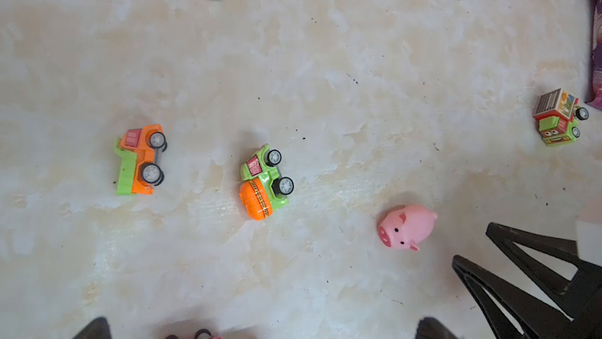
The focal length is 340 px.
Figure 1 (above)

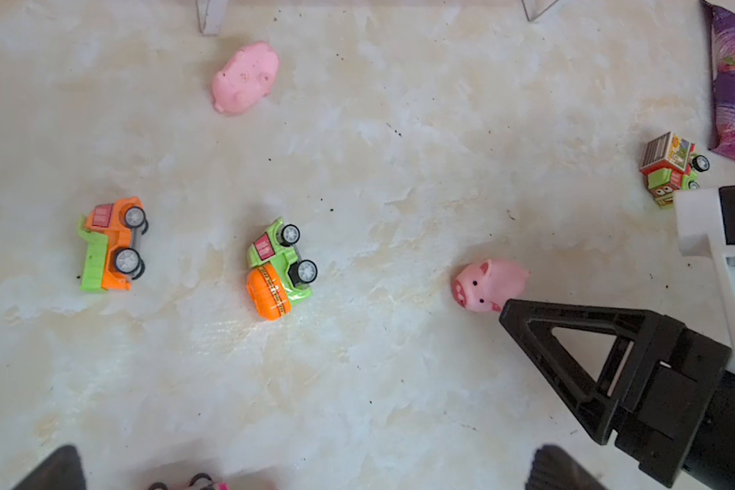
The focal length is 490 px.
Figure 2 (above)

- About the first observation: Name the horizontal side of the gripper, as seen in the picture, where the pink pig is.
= right
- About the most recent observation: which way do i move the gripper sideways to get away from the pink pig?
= left
